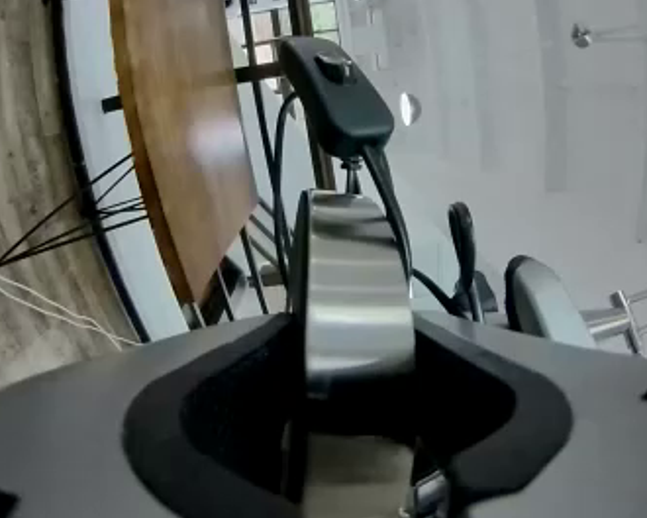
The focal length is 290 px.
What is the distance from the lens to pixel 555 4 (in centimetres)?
172.2

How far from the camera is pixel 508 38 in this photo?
8.328 feet

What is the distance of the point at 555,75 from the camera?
2163 mm

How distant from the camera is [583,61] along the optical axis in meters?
1.770

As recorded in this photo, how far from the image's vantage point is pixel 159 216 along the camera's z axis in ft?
1.471

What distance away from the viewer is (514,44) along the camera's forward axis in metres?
2.505

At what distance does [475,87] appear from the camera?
11.600 ft
